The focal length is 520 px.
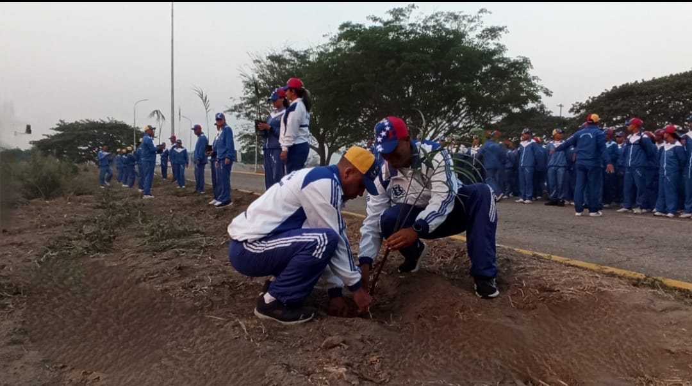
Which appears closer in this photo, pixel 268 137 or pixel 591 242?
pixel 591 242

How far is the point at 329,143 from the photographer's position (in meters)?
27.2

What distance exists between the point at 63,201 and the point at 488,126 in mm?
16714

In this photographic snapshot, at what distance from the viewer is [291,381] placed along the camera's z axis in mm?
2287

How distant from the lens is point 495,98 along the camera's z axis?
69.1 feet

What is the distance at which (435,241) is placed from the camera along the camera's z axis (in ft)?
16.3

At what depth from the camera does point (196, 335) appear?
289 cm

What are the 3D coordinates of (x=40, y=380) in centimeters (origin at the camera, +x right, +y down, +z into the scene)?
(-150, 92, 256)

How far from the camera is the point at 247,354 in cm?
257

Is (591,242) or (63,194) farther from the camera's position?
(63,194)

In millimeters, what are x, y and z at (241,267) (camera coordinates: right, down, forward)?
(-638, 456, 3184)

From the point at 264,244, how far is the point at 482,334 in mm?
1379

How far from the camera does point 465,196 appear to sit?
359 cm

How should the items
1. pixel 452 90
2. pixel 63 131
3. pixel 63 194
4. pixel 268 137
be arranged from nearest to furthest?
pixel 268 137
pixel 63 194
pixel 452 90
pixel 63 131

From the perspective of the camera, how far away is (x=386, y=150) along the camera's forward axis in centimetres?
326

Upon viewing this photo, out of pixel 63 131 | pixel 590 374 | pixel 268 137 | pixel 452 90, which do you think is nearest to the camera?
pixel 590 374

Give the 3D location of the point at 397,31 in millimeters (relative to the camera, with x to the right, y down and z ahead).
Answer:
(2073, -6490, 20875)

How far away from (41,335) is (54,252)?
7.08 feet

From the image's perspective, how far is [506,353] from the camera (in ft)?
9.34

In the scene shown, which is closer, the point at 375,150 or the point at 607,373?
the point at 607,373

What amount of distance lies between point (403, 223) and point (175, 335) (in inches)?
64.1

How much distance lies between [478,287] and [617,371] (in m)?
1.05

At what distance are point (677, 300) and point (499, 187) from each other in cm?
1013
